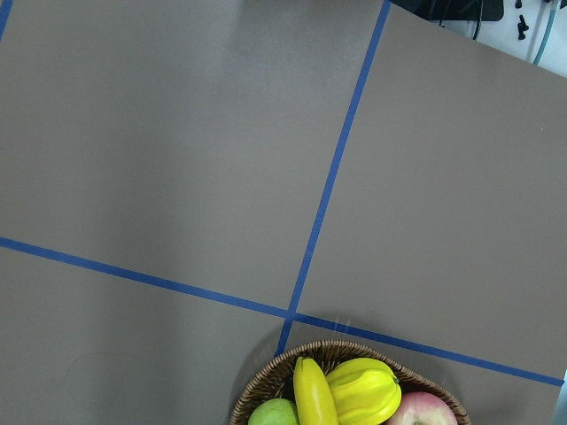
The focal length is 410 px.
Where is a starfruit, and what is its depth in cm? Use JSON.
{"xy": [365, 389], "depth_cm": 43.8}
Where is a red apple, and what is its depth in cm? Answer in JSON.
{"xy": [422, 407], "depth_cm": 45.9}
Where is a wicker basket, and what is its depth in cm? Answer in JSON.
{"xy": [272, 382], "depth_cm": 47.9}
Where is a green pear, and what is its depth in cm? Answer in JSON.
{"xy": [276, 411], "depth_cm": 44.5}
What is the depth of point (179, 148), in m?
0.470
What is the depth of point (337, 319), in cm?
50.6
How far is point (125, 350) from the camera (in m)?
0.468
